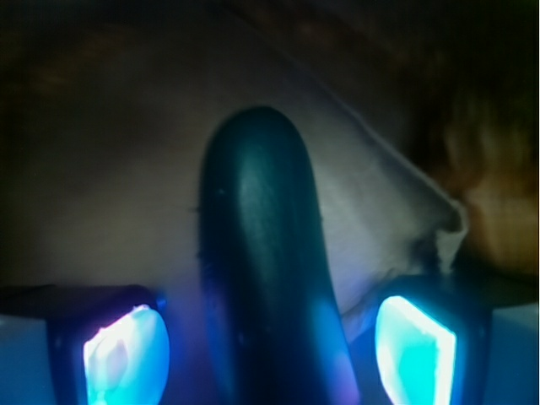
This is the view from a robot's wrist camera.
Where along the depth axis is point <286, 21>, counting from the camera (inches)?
Approximately 2.9in
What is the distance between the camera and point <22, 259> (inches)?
Approximately 2.7in
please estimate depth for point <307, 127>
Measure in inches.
Approximately 3.0in
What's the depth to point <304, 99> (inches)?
Approximately 3.0in
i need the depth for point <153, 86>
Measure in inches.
Approximately 2.9in
